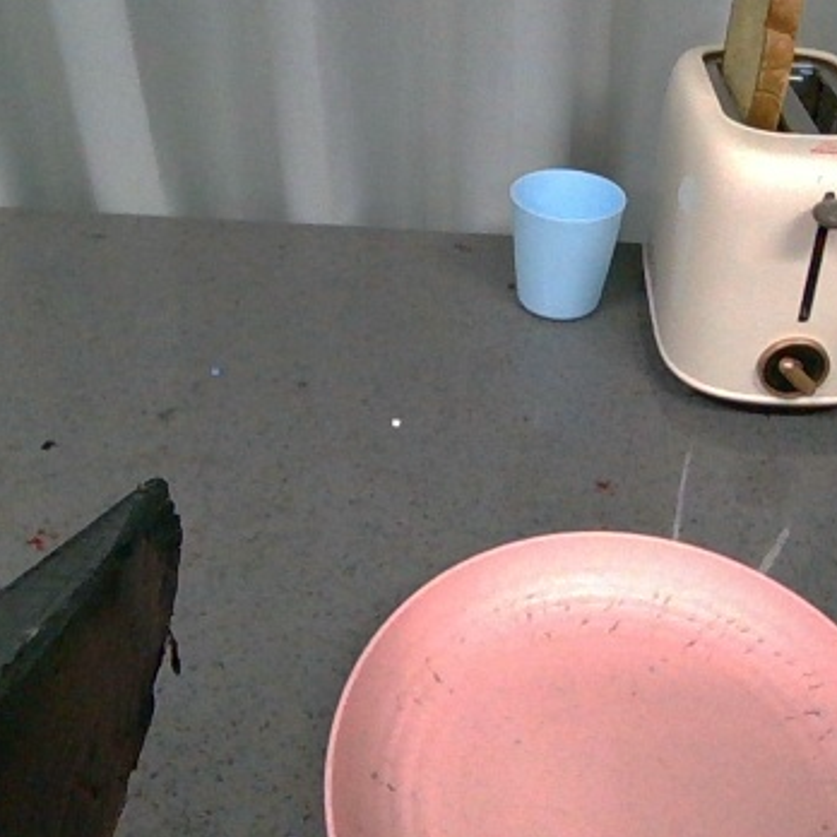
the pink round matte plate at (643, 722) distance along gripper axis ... 7.2 in
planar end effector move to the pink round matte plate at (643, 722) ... right 2.3 in / down 11.0 in
